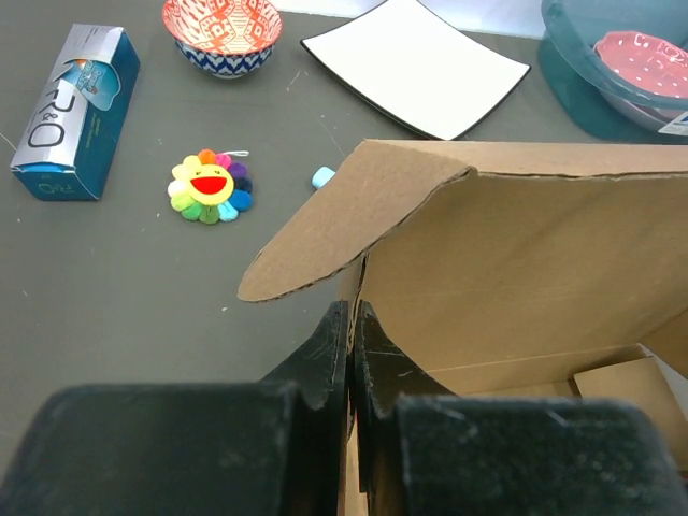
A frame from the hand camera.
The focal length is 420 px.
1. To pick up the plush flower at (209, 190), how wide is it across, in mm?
70
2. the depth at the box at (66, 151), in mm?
321
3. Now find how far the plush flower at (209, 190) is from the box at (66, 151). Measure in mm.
109
